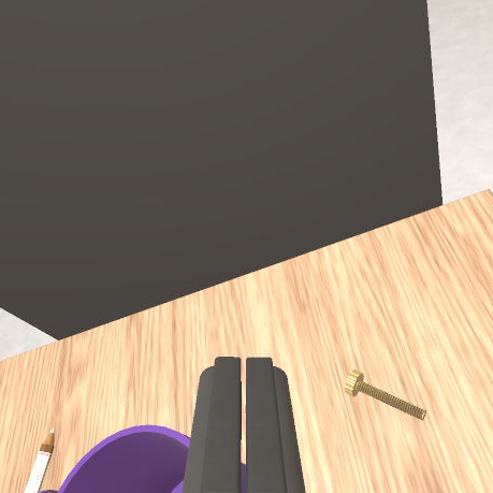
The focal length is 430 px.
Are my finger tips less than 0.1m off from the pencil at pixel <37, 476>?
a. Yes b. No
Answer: b
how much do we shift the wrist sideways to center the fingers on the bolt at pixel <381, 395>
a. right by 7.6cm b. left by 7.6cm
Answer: a
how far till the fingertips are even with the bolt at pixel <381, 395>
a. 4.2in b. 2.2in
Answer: a
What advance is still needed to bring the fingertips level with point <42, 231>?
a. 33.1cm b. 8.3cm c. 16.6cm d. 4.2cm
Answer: a
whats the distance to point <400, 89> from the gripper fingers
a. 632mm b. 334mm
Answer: b
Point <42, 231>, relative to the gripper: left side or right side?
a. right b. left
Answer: b
